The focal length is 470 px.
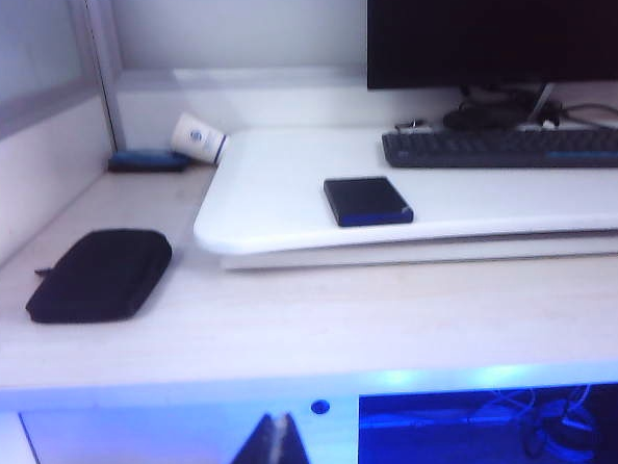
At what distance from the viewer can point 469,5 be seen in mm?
723

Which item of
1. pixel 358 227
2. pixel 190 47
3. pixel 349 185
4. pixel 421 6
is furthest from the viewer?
pixel 190 47

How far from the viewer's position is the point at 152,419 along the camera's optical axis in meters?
0.558

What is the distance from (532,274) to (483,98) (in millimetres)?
472

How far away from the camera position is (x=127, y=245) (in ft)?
1.714

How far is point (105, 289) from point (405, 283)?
29.5cm

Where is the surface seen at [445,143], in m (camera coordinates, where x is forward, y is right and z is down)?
(0.685, 0.200, -0.130)

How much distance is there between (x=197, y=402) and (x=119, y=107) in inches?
26.02

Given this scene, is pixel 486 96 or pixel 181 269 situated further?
pixel 486 96

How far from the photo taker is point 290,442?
3.32 inches

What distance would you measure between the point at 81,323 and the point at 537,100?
31.52 inches

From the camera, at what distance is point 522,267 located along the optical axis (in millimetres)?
513

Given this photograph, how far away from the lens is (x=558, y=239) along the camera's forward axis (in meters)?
0.511

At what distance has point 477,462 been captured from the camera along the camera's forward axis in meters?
1.120

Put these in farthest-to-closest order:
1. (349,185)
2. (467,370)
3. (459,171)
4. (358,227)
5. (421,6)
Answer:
(421,6) → (459,171) → (349,185) → (358,227) → (467,370)

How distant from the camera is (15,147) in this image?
22.96 inches

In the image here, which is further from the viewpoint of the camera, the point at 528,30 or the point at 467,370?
the point at 528,30

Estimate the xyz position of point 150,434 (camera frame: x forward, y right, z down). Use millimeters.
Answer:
(567, -187, 240)

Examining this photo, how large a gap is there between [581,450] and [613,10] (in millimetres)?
971

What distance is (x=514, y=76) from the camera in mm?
766

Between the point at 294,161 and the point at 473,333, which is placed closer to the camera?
the point at 473,333

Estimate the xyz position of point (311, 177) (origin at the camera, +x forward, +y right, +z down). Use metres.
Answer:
(0.625, 0.004, -0.072)

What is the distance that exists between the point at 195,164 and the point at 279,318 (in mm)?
511
